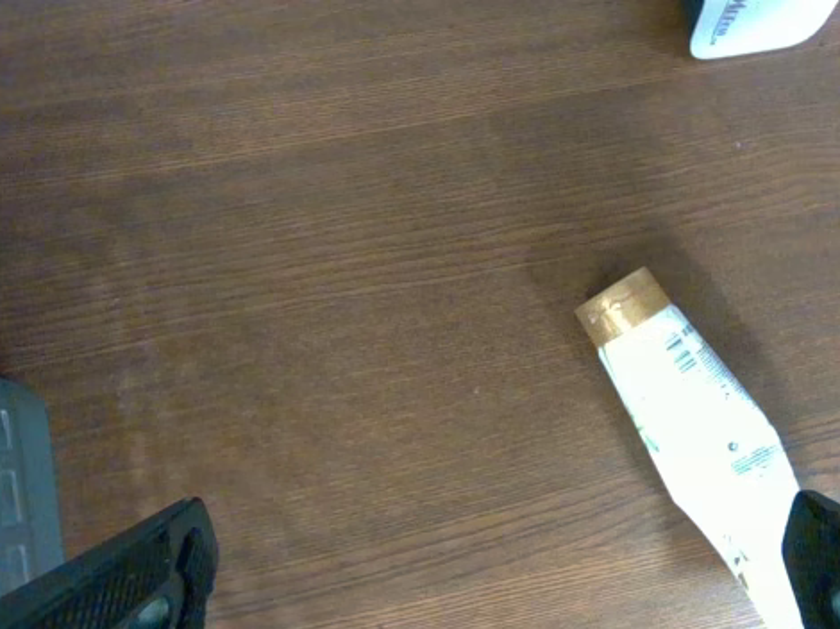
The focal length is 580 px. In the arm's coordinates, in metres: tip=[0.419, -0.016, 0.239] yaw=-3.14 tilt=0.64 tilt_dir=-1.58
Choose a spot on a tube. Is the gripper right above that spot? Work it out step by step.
Tube: pixel (706, 431)
Going straight down, the gripper lands at: (496, 460)
Error right in the picture ≈ 0.111 m
Error up in the picture ≈ 0.018 m
Picture right, in the arm's axes = (cos(yaw), sin(yaw)) = (cos(-3.14), sin(-3.14)) = (-1.000, -0.002)
Picture up, in the arm's axes = (-sin(yaw), cos(yaw)) = (0.002, -1.000)
Move = error right × picture right + error up × picture up = 0.111 × (-1.000, -0.002) + 0.018 × (0.002, -1.000) = (-0.111, -0.018) m
New position = tip + move = (0.419, -0.016) + (-0.111, -0.018) = (0.308, -0.034) m
Length of the move = √((-0.111)² + (-0.018)²) = 0.112 m
Lined up (within 0.02 m)? 0.112 ≥ 0.02, so no
